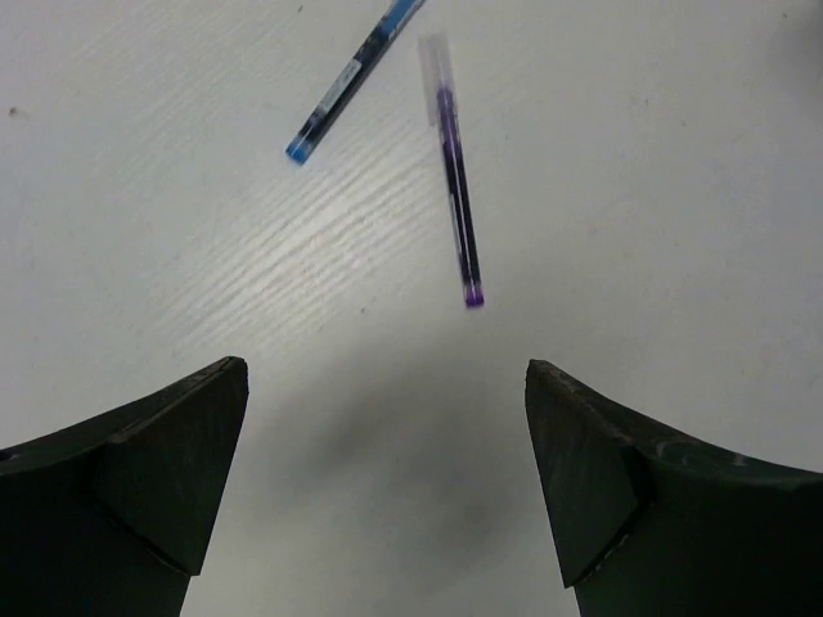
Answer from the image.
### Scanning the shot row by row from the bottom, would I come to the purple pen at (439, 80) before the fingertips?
No

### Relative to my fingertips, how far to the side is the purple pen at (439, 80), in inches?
0.9 inches right

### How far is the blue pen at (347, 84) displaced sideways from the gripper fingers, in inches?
0.9 inches left

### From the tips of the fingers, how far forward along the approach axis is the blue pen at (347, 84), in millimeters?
About 166 millimeters

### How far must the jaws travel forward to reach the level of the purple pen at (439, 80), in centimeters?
About 17.8 centimeters

